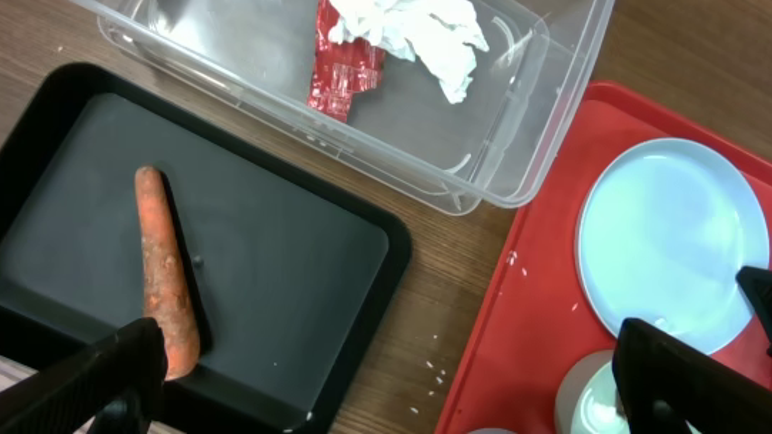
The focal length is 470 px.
Prompt: With only rightward moves allowed in the camera's view, which of the carrot or the white tissue should be moved to close the gap between them?
Response: the carrot

Prompt: In the camera image, with column numbers increasing leftward, does the carrot have a smaller or larger column number than the gripper?
Response: larger

Prompt: Suppose the image is mirrored top-to-bottom; is the carrot then positioned lower in it than the red snack wrapper?
Response: no

